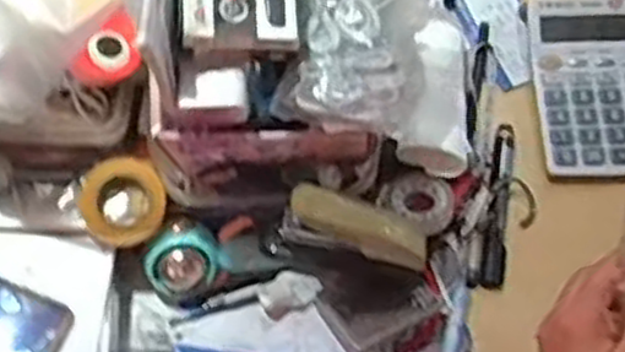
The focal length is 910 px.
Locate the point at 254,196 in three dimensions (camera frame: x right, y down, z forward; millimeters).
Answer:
(-42, 15, 648)

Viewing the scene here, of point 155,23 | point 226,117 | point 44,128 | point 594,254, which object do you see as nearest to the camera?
point 155,23

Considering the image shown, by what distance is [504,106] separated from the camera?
2.521 feet

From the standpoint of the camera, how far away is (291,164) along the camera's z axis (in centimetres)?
63.9

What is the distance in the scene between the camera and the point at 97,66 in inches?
23.89

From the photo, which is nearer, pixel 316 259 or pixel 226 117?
pixel 226 117

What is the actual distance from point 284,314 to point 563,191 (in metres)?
0.25

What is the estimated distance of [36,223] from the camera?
0.66 meters

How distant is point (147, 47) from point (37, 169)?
0.655ft

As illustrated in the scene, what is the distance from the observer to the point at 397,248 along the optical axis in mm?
658

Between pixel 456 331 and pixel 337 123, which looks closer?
pixel 337 123

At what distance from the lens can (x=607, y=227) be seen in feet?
2.38

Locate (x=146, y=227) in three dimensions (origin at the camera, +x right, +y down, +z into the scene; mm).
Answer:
(-120, 37, 658)

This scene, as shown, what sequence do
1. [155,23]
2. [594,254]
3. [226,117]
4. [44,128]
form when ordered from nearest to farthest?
1. [155,23]
2. [226,117]
3. [44,128]
4. [594,254]

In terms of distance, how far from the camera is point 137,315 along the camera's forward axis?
69.4cm

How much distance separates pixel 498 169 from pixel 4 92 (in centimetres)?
39.9

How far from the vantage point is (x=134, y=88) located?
2.125 ft

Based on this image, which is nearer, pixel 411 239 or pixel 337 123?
pixel 337 123

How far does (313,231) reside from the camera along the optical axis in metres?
0.64

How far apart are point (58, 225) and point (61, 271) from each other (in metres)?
0.04

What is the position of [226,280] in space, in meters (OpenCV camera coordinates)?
(-0.066, 0.079, 0.693)

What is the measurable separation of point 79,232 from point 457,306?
0.945 ft

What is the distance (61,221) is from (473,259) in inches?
12.34
